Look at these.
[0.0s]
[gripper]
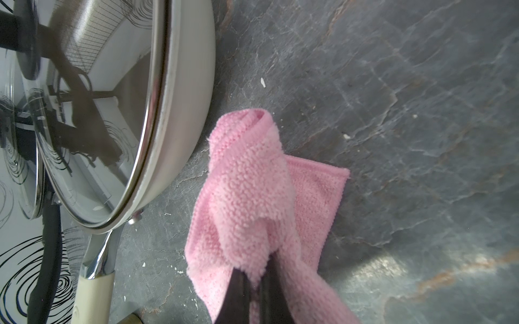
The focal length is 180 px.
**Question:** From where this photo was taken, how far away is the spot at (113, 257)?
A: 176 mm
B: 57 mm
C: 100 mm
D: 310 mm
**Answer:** A

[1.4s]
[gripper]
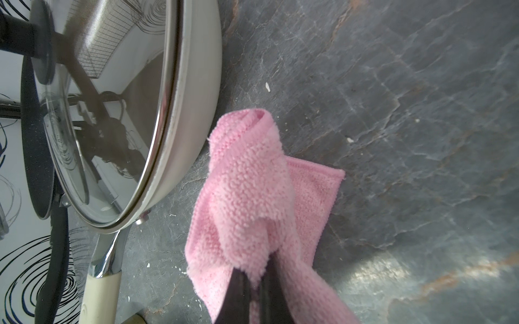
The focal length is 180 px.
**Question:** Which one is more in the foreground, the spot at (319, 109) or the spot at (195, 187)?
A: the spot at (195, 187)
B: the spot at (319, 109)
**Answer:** B

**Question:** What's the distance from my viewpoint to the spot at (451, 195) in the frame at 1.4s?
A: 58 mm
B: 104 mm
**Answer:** B

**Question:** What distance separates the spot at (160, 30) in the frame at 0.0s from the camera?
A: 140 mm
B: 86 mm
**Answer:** B

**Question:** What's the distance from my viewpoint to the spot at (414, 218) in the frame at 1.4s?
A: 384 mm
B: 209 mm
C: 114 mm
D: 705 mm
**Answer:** C

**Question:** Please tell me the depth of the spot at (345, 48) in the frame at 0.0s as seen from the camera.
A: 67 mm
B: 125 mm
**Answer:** B

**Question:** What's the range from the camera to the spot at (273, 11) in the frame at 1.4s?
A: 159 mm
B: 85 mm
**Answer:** A

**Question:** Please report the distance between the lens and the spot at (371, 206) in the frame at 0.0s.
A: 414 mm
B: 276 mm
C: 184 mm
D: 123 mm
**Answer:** D

